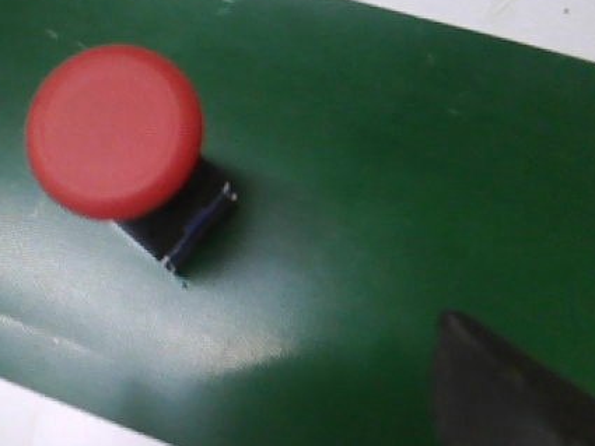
How far vertically does the red button @ 112,132 sit from the gripper's forward line, in the gripper's own frame? Give it in centimeters. Roughly is fine. Moving 3 cm up aligns it.
does the tool need to go right to center on the red button @ 112,132
Answer yes or no. no
tcp to the red button @ 112,132 along the approach axis, how far
Give it in centimeters. Roughly is fine. 4 cm.
